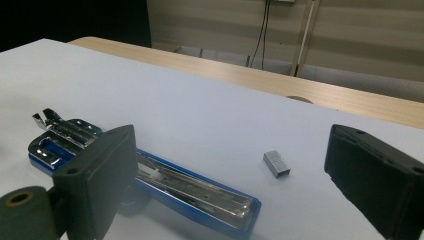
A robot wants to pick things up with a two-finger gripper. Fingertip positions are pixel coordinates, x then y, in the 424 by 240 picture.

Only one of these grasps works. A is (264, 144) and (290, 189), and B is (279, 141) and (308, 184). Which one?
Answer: A

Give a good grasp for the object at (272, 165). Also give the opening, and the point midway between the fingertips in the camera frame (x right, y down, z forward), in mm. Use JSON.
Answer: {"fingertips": [[258, 170], [292, 159]], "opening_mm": 35, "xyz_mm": [58, 41, 195]}

